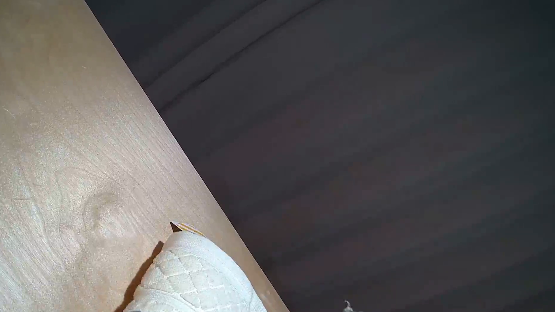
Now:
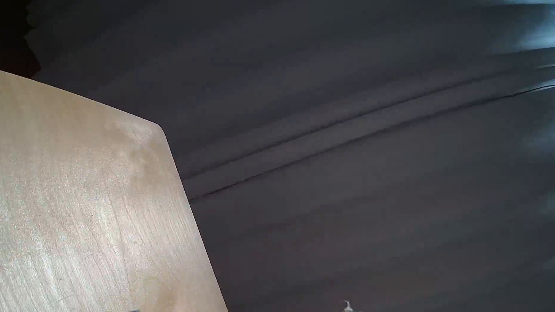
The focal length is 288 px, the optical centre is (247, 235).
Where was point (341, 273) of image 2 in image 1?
[360, 151]
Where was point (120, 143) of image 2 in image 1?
[4, 12]
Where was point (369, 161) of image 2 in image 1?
[371, 5]
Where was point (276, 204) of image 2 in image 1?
[268, 81]
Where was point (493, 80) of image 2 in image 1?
out of view
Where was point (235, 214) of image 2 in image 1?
[223, 106]
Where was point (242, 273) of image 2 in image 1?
[247, 174]
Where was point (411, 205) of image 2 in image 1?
[430, 53]
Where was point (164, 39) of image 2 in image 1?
out of view
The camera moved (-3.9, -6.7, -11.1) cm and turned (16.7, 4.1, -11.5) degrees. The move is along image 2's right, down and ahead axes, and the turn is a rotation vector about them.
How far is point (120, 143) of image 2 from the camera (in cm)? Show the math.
Match in image 1: (4, 12)
Lens distortion: too large to triangulate
Estimated depth ≈ 34.8 cm
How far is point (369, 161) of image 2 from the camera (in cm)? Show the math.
Match in image 1: (371, 5)
Lens distortion: too large to triangulate
Estimated depth ≈ 92.7 cm
